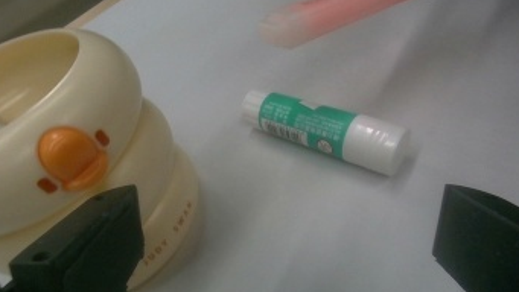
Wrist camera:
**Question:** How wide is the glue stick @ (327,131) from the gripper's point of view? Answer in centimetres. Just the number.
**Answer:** 2.5

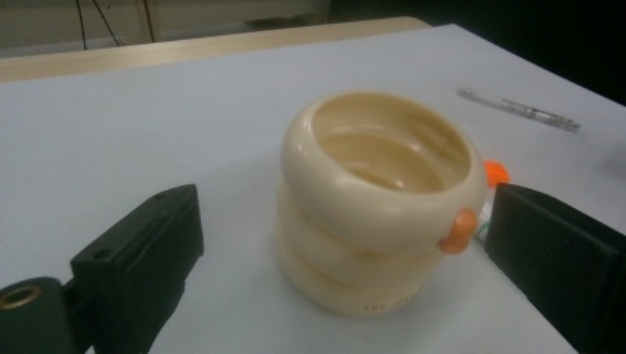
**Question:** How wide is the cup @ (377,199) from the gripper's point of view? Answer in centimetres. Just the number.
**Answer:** 9.6

